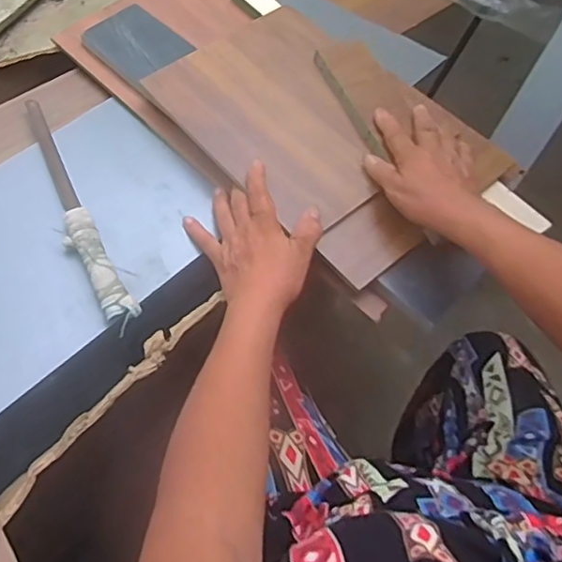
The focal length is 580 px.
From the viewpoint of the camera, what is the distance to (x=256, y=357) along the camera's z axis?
1.611ft

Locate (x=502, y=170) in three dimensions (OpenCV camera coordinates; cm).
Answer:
(22.5, -12.5, 66.5)

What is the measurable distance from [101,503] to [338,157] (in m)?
0.736

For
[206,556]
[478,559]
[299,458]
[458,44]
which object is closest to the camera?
[478,559]

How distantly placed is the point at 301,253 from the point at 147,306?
46.1 centimetres

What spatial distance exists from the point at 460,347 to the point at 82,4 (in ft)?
4.614

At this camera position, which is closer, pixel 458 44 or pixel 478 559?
pixel 478 559

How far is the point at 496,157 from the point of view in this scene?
2.189 feet

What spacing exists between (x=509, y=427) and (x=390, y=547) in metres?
0.385

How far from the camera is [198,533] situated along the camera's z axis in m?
0.360

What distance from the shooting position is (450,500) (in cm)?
47.4

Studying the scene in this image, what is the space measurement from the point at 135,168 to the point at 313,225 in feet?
0.708

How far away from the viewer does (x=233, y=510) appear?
1.301 feet

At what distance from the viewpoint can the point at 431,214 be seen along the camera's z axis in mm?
551

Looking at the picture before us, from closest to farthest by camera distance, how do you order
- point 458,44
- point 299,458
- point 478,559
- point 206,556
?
point 478,559
point 206,556
point 299,458
point 458,44

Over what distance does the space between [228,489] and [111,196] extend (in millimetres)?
335

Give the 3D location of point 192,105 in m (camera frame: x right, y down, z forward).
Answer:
(-0.099, -0.199, 0.628)

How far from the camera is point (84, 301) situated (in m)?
0.560

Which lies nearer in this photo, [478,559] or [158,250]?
[478,559]

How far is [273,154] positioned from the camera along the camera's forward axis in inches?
24.42

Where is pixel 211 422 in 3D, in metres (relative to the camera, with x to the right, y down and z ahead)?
(-0.053, 0.094, 0.433)

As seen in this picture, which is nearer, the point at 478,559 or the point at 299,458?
the point at 478,559

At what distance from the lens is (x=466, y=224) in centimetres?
52.6
